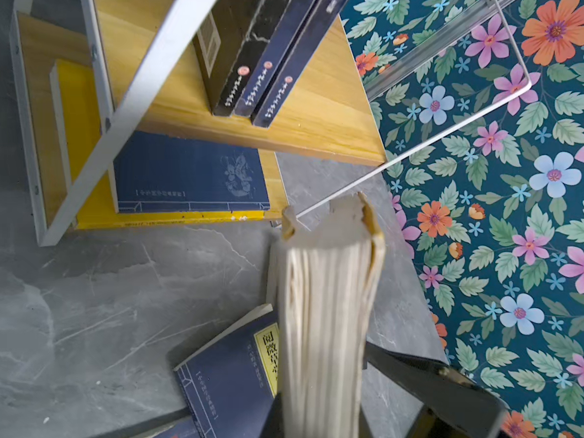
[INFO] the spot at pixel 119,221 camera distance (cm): 31.7
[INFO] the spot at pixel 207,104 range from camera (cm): 21.2
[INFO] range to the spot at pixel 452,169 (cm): 80.3
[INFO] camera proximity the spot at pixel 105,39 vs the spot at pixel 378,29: spot at pixel 105,39
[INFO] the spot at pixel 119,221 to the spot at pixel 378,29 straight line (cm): 64.8
